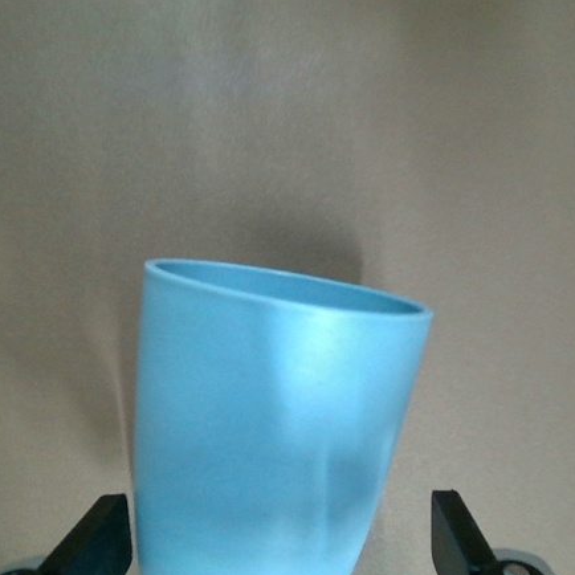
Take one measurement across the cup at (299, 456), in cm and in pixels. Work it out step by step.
Physical size ≈ 6.9 cm
Opposite edges: (136, 443), (388, 464)
Apparent size = √((388 − 136)² + (464 − 443)²) = 253 px
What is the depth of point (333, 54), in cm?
18.1
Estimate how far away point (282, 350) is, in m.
0.11
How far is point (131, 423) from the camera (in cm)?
18.0
